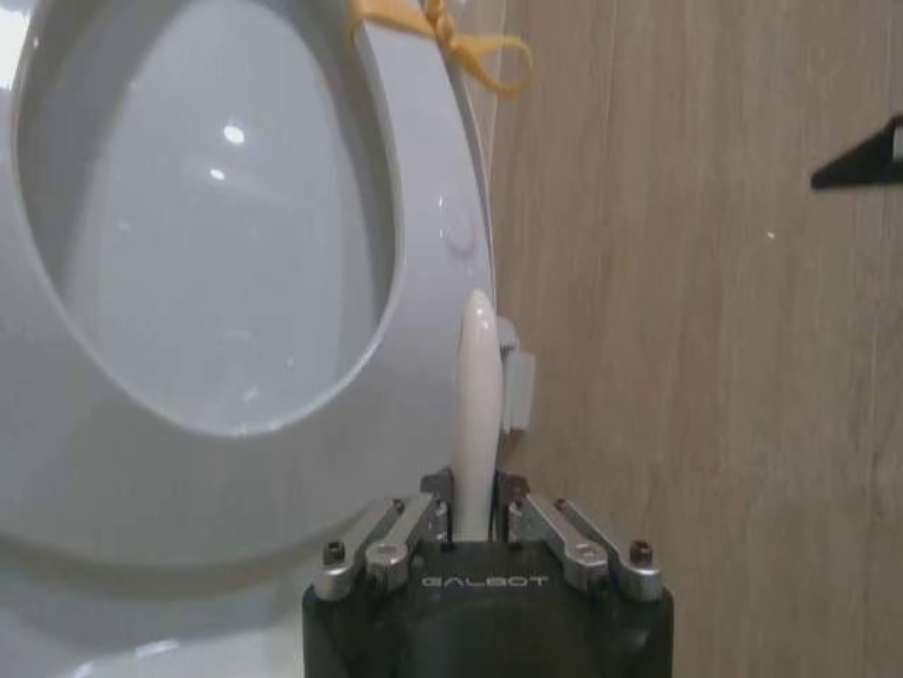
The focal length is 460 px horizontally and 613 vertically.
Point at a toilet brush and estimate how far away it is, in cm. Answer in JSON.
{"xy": [474, 411], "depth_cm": 17.6}
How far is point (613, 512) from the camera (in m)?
0.648
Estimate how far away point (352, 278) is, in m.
0.380
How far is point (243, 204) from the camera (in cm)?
34.1
